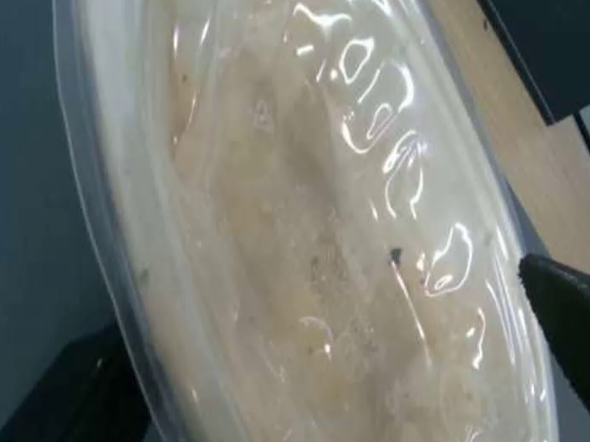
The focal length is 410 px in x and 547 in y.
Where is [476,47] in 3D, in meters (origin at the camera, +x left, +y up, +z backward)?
(-0.168, 0.119, -0.380)

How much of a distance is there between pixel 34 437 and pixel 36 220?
0.200 feet

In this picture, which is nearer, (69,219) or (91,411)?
(91,411)

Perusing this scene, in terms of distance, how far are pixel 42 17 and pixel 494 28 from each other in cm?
41.1

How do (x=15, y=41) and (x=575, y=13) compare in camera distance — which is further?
(x=575, y=13)

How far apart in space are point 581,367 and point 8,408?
0.14 metres

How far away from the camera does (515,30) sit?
16.23 inches

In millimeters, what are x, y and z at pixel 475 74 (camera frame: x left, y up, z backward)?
(-160, 97, -364)

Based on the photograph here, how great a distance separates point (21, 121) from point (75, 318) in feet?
0.15

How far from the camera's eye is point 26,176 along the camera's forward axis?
0.12 metres

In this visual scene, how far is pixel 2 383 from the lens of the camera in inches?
4.11

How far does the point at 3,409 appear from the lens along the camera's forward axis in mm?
103

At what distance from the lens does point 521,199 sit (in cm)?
36.9

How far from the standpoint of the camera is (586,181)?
1.742 feet

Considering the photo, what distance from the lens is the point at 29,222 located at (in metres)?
0.12

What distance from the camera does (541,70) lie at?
43.0cm

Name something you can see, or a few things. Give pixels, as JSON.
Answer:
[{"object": "bowl", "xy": [330, 276]}]

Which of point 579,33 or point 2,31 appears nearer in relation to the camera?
point 2,31
